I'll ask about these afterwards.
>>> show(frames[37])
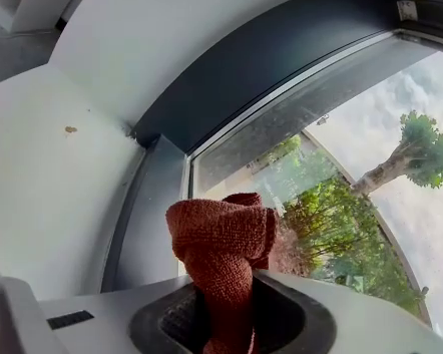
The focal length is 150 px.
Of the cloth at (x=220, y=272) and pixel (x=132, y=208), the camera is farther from pixel (x=132, y=208).
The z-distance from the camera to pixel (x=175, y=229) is 88 mm.
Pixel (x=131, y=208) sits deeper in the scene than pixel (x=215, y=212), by 67 mm.
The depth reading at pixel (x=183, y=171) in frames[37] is 273 mm.
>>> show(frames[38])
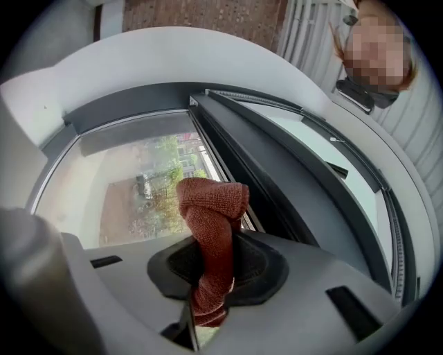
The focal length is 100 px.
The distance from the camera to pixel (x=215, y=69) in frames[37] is 227 mm.
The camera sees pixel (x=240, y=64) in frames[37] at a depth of 222 mm.
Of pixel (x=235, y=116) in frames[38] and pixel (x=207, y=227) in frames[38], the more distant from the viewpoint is pixel (x=235, y=116) in frames[38].
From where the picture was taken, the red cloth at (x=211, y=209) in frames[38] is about 85 mm away.
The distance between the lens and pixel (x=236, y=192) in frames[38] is 89 mm.
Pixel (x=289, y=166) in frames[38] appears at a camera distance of 117 mm.
